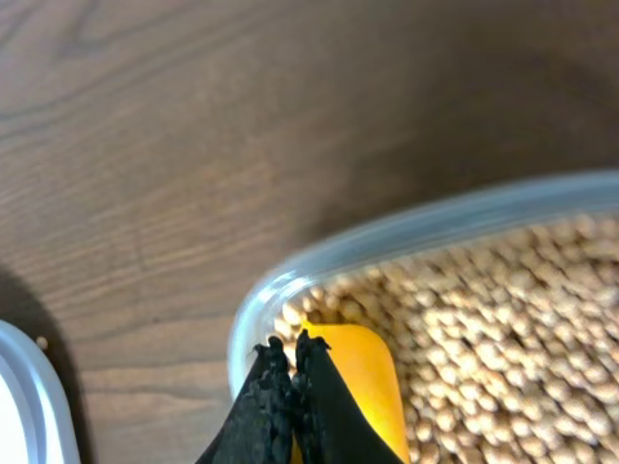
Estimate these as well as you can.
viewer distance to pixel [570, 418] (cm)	14.3
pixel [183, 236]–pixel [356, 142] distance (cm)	11.0
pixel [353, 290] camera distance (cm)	15.6
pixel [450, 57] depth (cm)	20.1
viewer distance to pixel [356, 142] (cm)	21.2
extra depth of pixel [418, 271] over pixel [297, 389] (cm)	7.3
